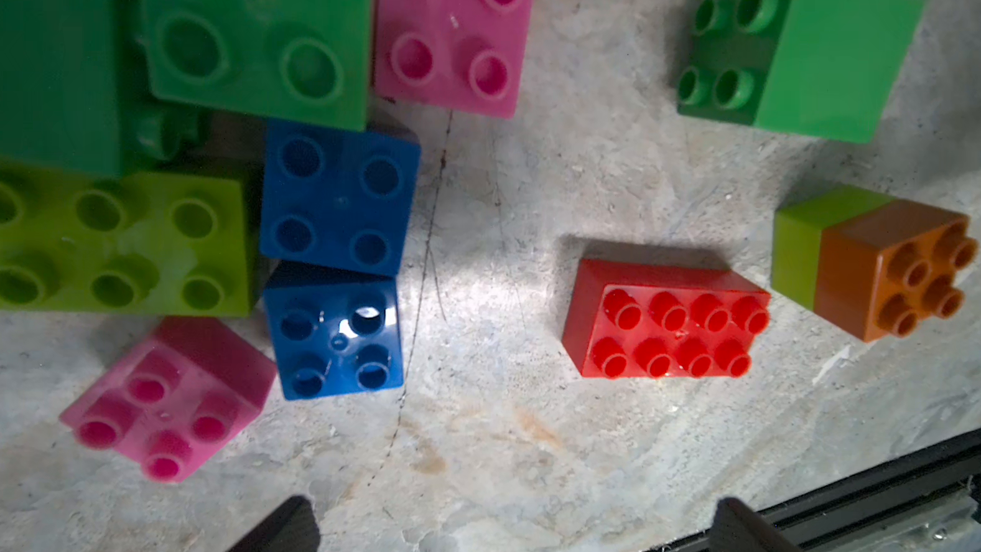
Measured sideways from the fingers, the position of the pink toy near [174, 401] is 3.4 in to the left.
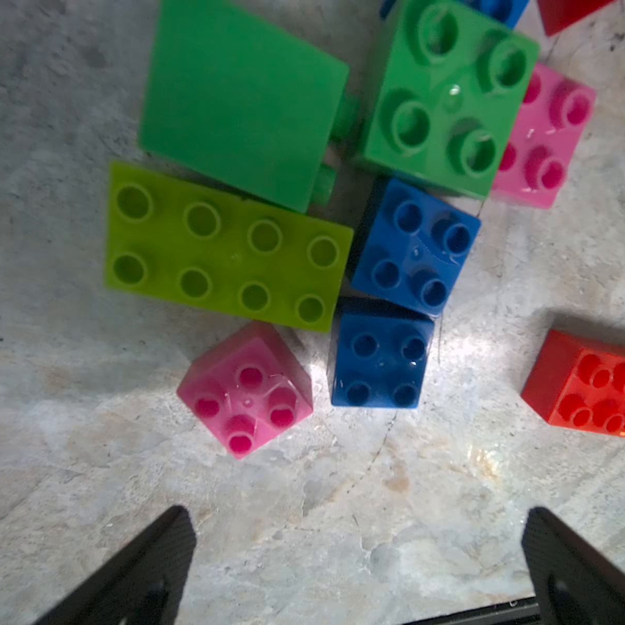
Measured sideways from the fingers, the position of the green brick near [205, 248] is 1.6 in to the left.
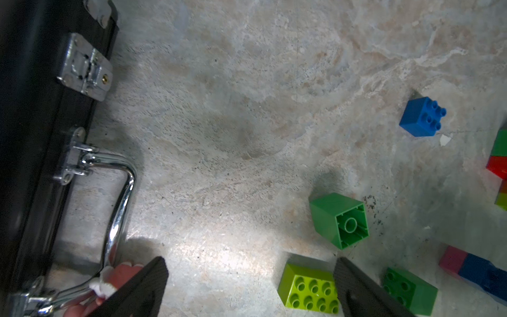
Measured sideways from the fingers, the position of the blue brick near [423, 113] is 7.7 in to the right.
